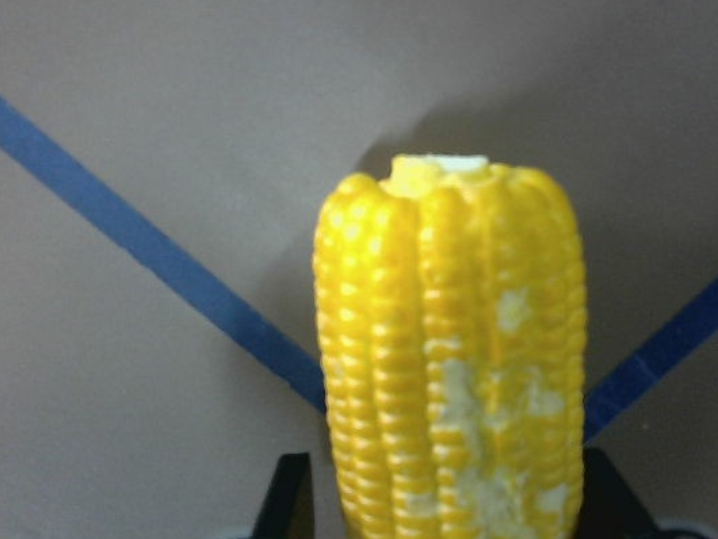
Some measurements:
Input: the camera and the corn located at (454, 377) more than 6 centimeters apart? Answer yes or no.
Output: Yes.
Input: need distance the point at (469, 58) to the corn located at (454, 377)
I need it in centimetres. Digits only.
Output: 8.3
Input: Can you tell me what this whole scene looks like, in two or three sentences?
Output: A yellow ear of corn, probably a toy, with worn whitish patches is seen close up between dark gripper fingers at the bottom of the view. Behind it is a plain grey surface crossed by two diagonal blue stripes.
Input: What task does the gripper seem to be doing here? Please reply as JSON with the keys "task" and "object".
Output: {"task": "grasping or holding an object over a surface", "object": "yellow ear of corn"}
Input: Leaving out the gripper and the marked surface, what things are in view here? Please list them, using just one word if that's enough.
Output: Corn
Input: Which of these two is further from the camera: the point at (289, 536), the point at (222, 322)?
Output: point at (222, 322)
